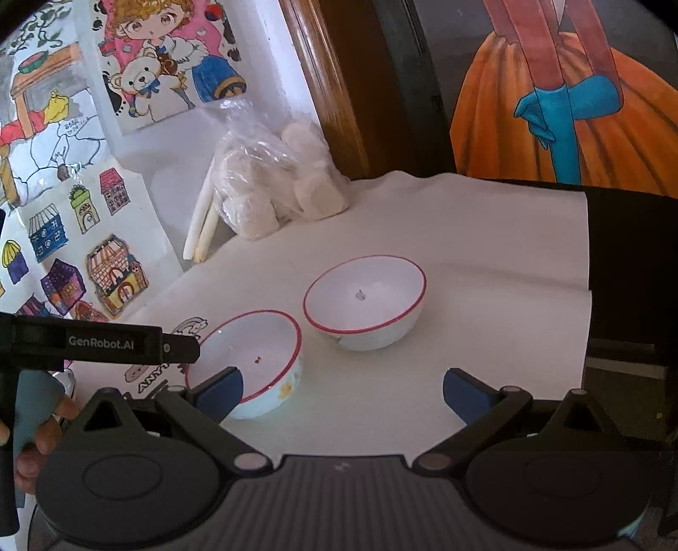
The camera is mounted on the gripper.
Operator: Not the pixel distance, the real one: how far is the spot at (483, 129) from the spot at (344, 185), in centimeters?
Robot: Best guess: 39cm.
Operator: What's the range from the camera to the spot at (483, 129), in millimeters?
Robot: That's 580mm.
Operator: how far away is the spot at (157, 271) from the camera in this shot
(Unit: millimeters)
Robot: It's roughly 411mm from the lens.
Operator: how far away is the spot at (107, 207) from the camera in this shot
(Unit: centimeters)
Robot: That's 33cm.
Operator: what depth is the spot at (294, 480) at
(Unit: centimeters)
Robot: It's roughly 5cm from the lens.
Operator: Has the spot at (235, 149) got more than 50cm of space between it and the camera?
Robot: Nope
